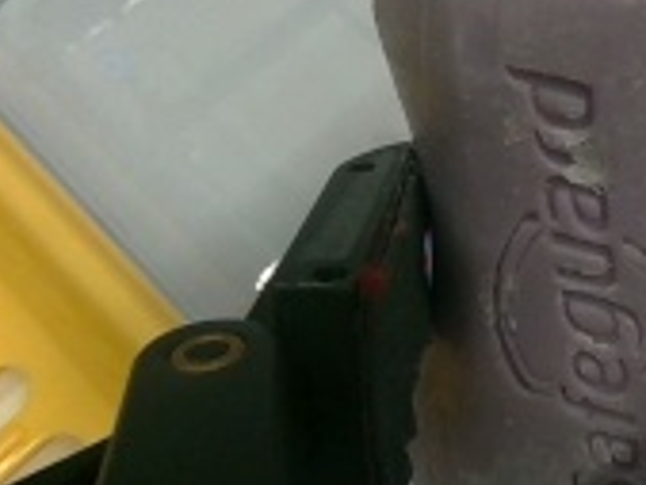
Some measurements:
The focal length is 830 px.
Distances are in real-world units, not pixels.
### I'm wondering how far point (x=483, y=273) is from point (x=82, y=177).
122mm

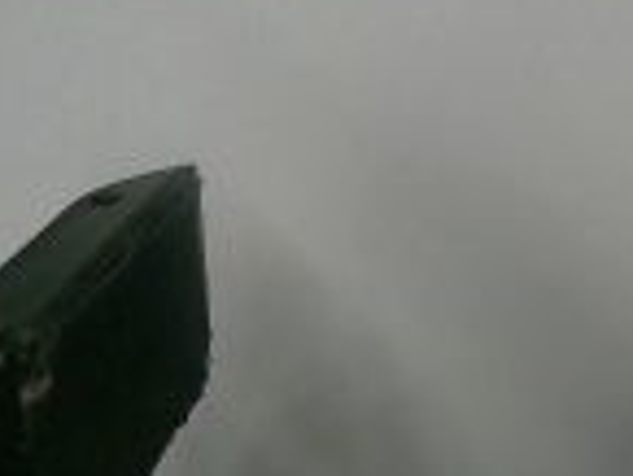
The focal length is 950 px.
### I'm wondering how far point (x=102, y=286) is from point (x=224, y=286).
58mm

